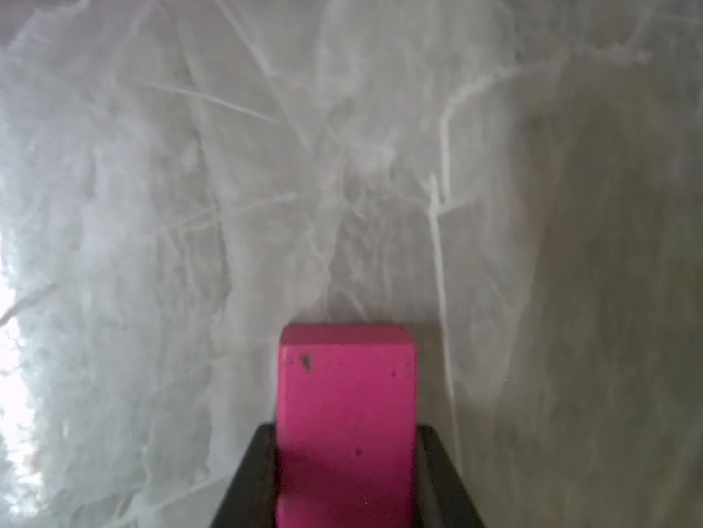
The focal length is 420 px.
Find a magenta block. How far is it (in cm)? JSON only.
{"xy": [347, 369], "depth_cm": 8.4}
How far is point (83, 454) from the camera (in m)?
0.093
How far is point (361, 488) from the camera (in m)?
0.083
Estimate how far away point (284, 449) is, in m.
0.082
